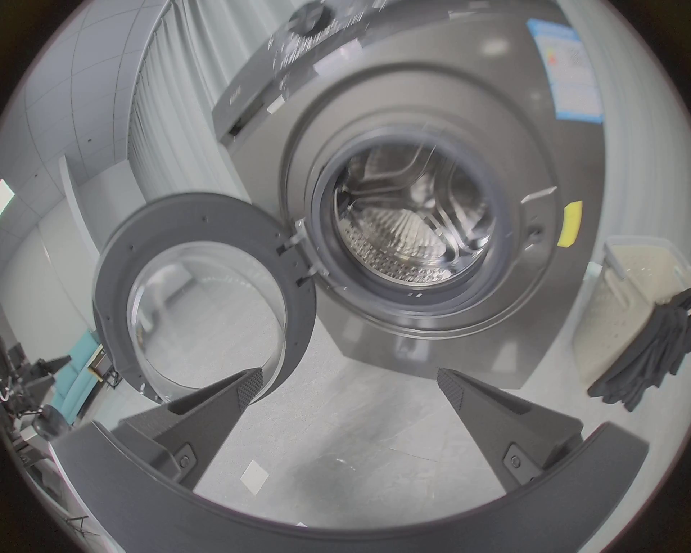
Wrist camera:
Euclidean distance the surface at (231, 120) to the surface at (326, 197): 0.238 metres
the surface at (469, 362) depth estimate: 0.353 metres
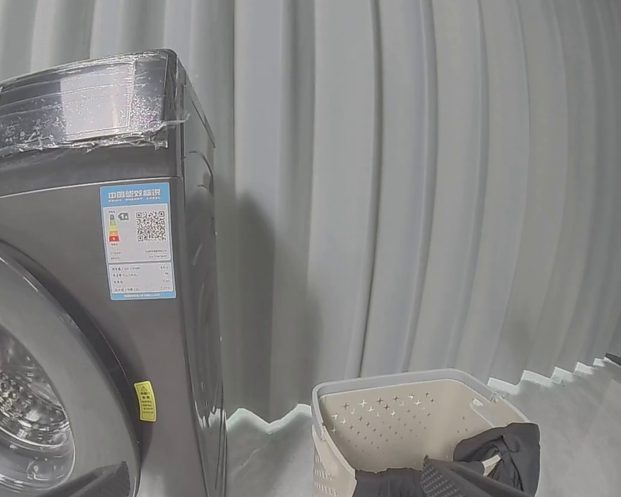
Euclidean distance the surface at (56, 112) to the surface at (471, 457): 0.745 metres
the surface at (471, 457) depth estimate: 0.442 metres
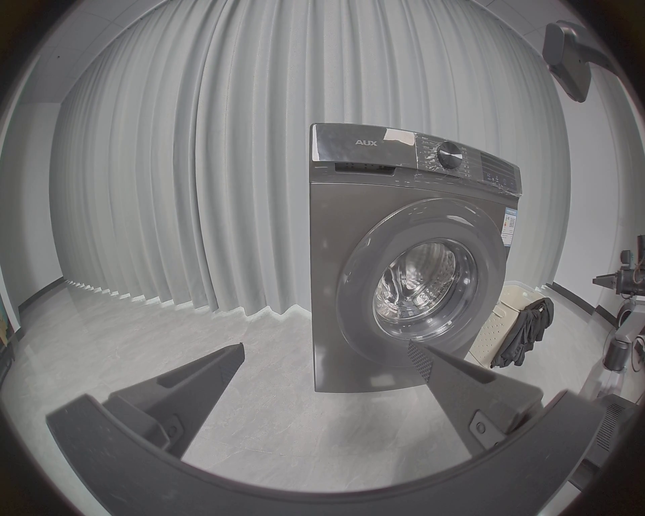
Euclidean distance the surface at (398, 386) to the surface at (238, 335): 0.815 metres
the surface at (398, 386) depth estimate: 0.546 metres
